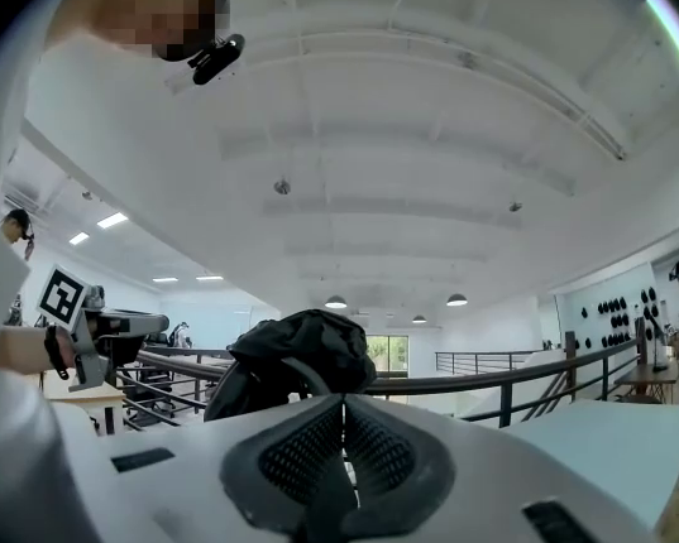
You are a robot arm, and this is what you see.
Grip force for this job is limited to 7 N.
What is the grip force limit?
The grip force limit is 7 N.
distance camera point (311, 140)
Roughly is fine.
2.3 meters.
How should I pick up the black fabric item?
Pinch a fold and lift gently.
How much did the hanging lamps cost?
Can't tell from the photo.
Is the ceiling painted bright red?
No, the ceiling is white.
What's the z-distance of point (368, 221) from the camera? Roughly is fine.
3.8 meters.
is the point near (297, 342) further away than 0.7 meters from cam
No.
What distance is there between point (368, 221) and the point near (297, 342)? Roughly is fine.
3.7 meters.
